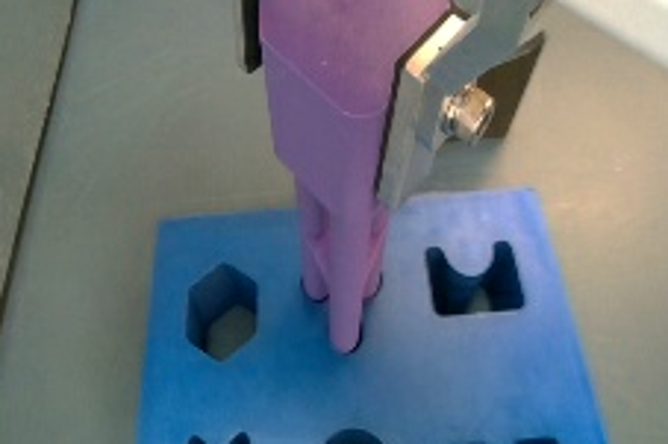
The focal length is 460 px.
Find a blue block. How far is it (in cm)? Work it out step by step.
Pixel: (504, 398)
Endpoints: (145, 382), (587, 382)
Size in the image = 587 - 145 = 442 px
True size ≈ 22.5 cm
Distance from the camera = focal length · true size / size in the image = 460 · 22.5 / 442 = 23.4 cm
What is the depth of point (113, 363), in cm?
29.6
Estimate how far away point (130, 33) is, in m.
0.416
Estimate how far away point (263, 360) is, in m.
0.242
